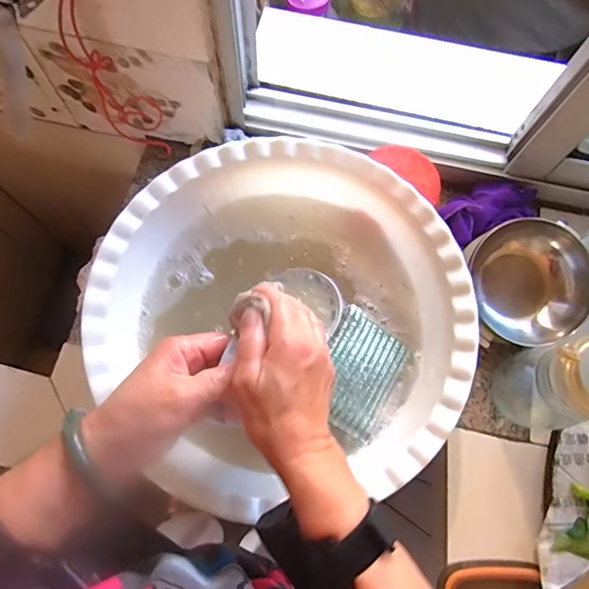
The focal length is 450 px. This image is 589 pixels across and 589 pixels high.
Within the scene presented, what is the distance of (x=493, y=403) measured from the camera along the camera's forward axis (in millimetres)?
546

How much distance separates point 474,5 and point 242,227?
3.830ft

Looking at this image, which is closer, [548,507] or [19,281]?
[548,507]

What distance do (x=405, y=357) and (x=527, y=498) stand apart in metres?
0.216

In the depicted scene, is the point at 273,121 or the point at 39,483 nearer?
the point at 39,483

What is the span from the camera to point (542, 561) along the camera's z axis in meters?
0.481

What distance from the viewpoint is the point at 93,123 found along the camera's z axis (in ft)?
2.127

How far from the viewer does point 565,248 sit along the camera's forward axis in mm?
471

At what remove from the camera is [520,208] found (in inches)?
23.11

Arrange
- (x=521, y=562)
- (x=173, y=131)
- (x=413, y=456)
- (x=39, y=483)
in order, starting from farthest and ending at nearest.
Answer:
1. (x=173, y=131)
2. (x=521, y=562)
3. (x=413, y=456)
4. (x=39, y=483)

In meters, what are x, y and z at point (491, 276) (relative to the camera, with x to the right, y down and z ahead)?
(0.245, -0.022, 0.556)

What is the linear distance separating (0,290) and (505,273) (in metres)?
1.033

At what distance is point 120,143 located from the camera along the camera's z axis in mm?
1007

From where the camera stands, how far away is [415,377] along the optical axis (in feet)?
1.583

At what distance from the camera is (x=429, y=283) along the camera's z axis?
1.610 ft

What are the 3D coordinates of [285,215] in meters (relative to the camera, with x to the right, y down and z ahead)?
(-0.011, -0.097, 0.545)

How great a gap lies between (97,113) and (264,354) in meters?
0.502

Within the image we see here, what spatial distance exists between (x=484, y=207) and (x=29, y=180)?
0.888 meters

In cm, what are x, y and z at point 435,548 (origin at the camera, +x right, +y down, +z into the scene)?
(16.7, 30.2, 53.3)

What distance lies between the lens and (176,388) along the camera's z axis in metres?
0.306

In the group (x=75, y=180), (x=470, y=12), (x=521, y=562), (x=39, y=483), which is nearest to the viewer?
(x=39, y=483)

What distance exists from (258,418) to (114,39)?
438 mm

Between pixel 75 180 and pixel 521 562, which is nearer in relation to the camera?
pixel 521 562
